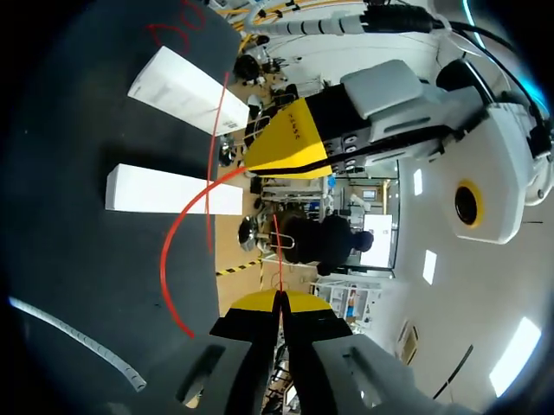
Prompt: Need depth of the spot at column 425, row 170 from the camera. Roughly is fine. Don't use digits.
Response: three hundred twelve centimetres

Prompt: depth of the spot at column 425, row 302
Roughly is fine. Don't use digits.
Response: two hundred thirty-one centimetres

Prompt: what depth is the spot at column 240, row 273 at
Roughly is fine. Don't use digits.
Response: one hundred seventy-eight centimetres

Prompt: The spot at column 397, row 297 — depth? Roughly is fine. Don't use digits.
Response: three hundred fifty centimetres

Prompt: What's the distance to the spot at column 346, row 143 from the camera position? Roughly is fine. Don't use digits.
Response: seven centimetres

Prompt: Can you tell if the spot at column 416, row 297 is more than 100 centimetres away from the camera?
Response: yes

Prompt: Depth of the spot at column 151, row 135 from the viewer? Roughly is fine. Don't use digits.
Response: twenty-eight centimetres

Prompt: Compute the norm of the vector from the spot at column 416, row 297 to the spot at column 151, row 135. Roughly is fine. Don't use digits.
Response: four hundred fifty centimetres

